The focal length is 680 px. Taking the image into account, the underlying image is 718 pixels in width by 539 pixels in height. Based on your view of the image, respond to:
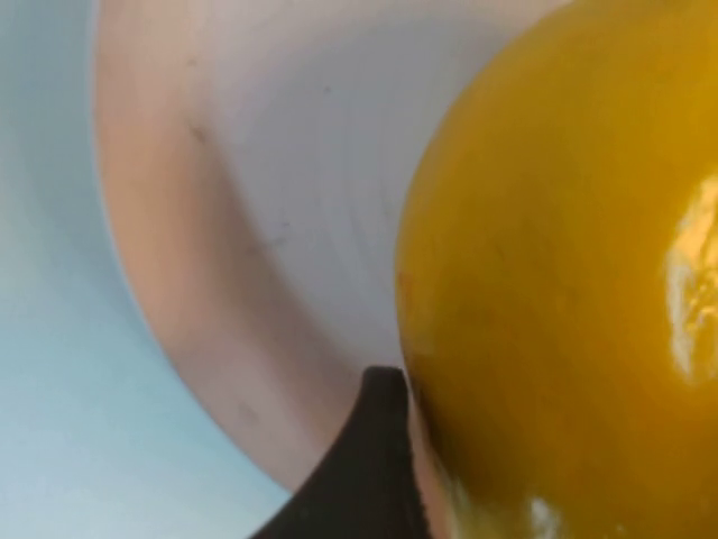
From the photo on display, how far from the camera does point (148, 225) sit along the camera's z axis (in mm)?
142

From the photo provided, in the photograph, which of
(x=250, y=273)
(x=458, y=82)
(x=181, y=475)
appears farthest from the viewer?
(x=181, y=475)

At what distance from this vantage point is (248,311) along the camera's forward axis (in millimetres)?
150

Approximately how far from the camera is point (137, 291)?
0.151 m

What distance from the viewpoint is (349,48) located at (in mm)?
126

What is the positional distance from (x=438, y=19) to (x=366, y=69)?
0.050ft

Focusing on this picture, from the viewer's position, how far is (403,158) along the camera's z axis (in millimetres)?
133

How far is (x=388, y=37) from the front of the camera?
12.4 centimetres

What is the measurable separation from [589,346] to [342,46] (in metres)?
0.074

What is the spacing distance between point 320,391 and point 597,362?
0.280 feet

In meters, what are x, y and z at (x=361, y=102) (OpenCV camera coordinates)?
(0.001, -0.035, 0.130)

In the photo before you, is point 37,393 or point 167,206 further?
point 37,393

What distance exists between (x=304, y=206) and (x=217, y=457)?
70mm

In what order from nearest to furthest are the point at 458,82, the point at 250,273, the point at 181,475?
the point at 458,82 → the point at 250,273 → the point at 181,475

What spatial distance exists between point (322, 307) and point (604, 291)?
0.077 m

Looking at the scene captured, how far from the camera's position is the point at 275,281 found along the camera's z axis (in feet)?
0.482

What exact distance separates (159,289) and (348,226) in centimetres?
4.4

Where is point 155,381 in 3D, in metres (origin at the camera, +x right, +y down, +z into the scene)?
(-0.047, 0.023, 0.160)

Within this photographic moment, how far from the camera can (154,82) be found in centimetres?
13.1

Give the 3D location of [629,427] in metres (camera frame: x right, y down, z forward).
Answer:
(0.033, 0.017, 0.081)

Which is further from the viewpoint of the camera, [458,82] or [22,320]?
[22,320]

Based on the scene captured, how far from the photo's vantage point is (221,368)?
0.156m
